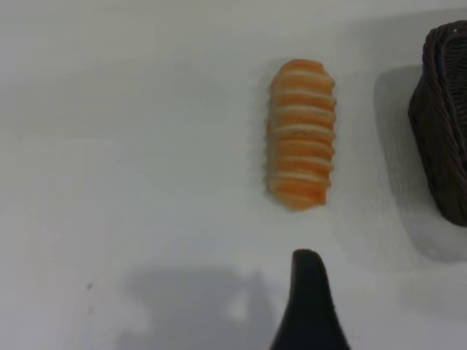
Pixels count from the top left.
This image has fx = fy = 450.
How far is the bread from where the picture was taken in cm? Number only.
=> 41.6
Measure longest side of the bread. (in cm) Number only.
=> 15.1
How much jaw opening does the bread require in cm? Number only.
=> 6.5
